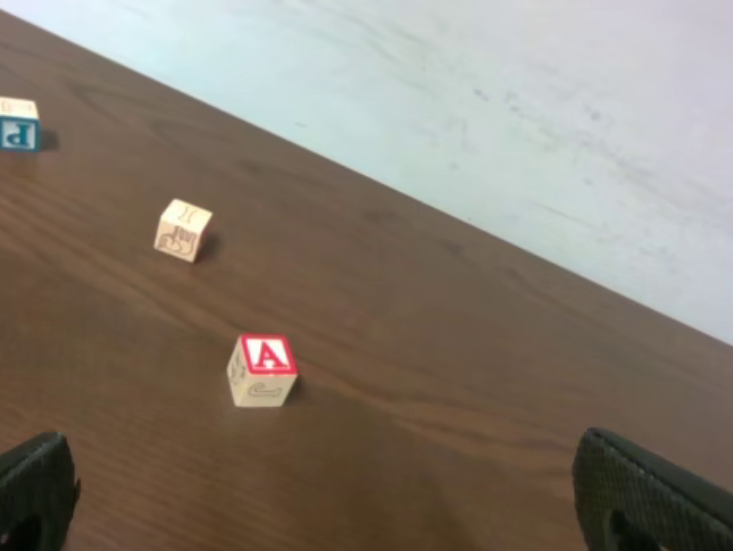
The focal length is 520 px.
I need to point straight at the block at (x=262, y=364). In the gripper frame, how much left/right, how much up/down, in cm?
3.1 cm left / 8.9 cm down
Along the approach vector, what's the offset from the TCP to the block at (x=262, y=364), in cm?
about 17.1 cm
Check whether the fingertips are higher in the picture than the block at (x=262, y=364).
no
